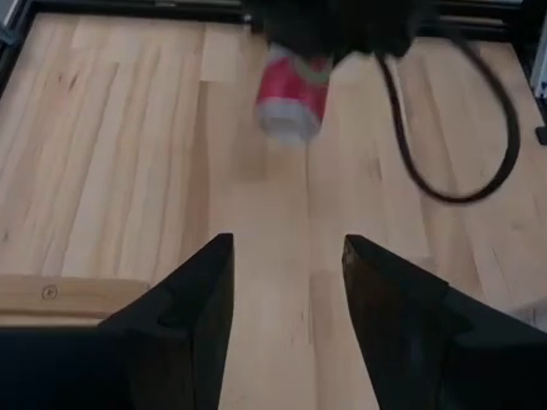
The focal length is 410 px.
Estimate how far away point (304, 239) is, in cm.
44.6
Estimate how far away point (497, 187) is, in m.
0.491
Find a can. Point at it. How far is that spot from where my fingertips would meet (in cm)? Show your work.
Where the fingertips would meet: pixel (298, 257), depth ≈ 11.0 cm
Can: pixel (293, 88), depth ≈ 36.0 cm
Forward = object depth − fingertip depth = 36.0 − 11.0 = 25.0 cm
Right of the fingertips ≈ 1.8 cm
Down from the fingertips ≈ -10.5 cm
Total distance = √(forward² + right² + down²) = √(25.0² + 1.8² + (-10.5)²) = 27.2 cm
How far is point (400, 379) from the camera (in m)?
0.075
